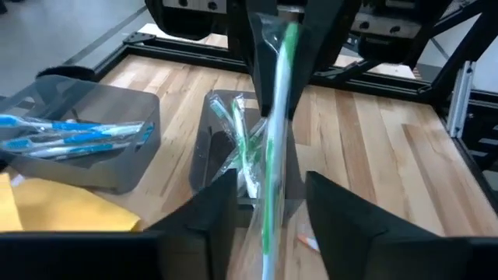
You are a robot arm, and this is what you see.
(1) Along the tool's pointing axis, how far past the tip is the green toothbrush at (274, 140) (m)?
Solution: roughly 0.017 metres
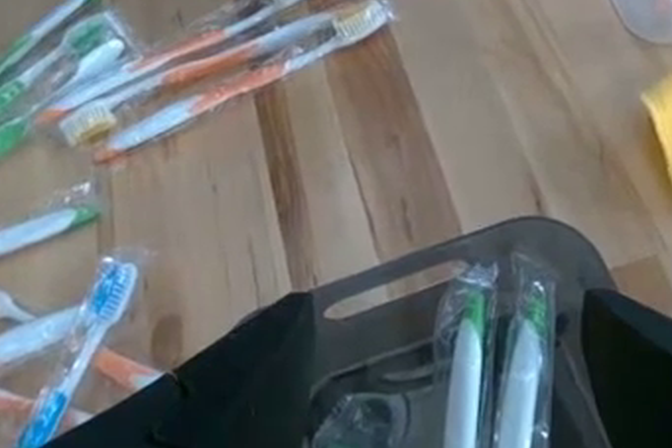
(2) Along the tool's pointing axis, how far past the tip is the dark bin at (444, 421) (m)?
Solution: roughly 0.090 metres
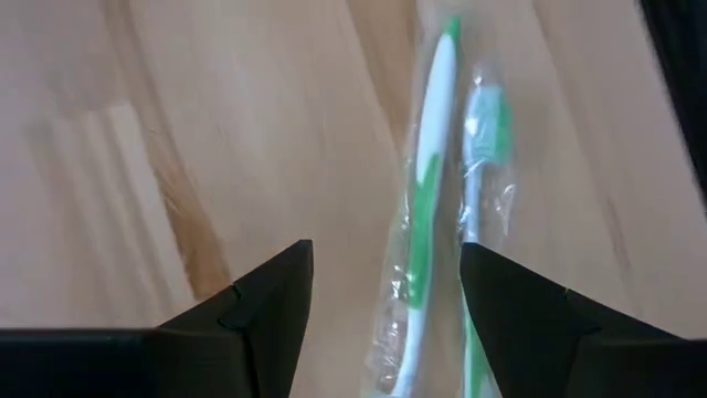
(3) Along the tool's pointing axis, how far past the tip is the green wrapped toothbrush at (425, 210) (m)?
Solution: roughly 0.045 metres
